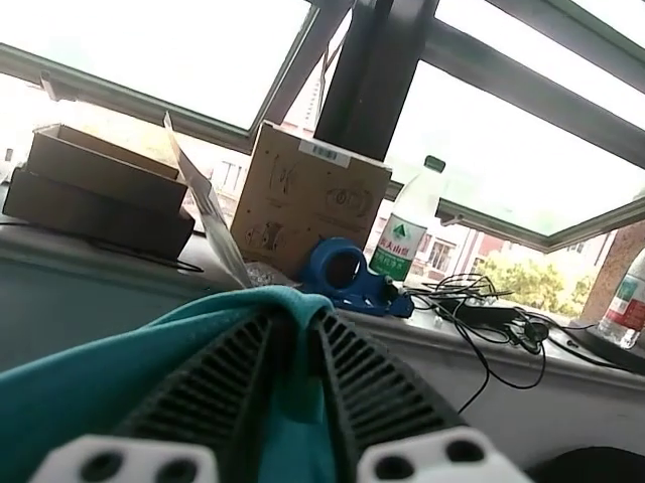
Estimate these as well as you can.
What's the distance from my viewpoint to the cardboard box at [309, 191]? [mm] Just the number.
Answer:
679
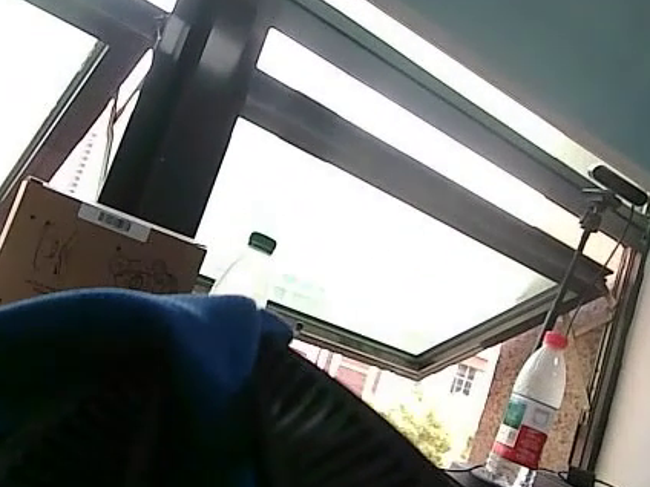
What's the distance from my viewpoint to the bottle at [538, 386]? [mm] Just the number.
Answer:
981
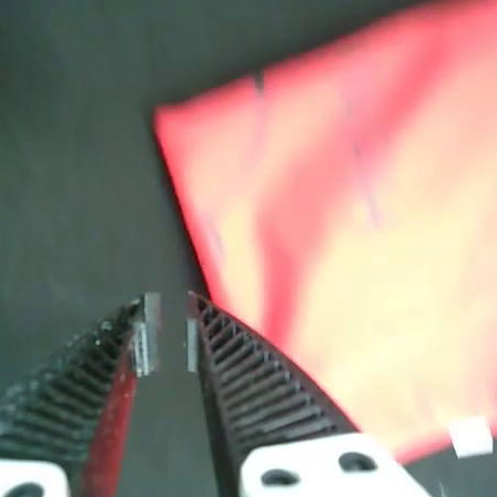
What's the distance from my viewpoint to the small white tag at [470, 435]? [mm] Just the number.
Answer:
226
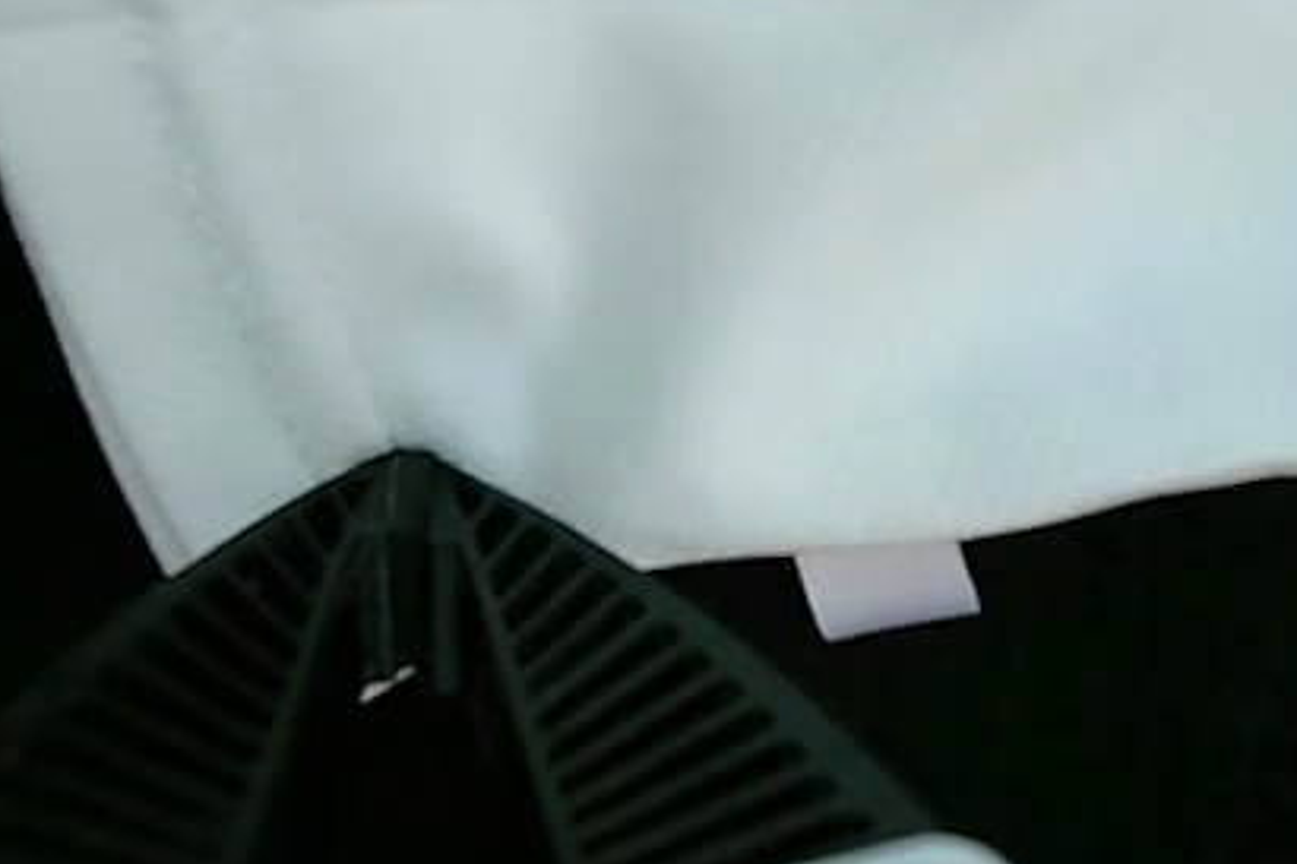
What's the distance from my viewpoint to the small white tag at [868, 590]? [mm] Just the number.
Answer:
157
